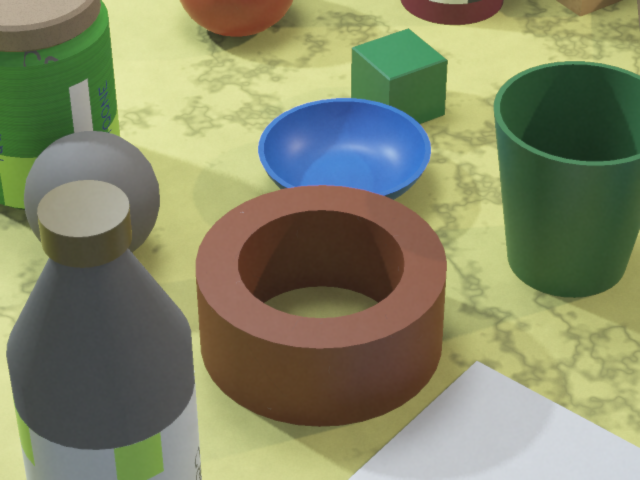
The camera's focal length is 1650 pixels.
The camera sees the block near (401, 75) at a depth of 35.0 inches.
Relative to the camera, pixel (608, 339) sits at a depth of 30.9 inches.
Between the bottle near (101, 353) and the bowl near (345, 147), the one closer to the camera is the bottle.
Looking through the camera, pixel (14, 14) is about 31.3 inches away.
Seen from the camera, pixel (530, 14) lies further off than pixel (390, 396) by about 10.5 inches.
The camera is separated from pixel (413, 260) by 29.7 inches.
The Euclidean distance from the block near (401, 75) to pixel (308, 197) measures 5.1 inches.
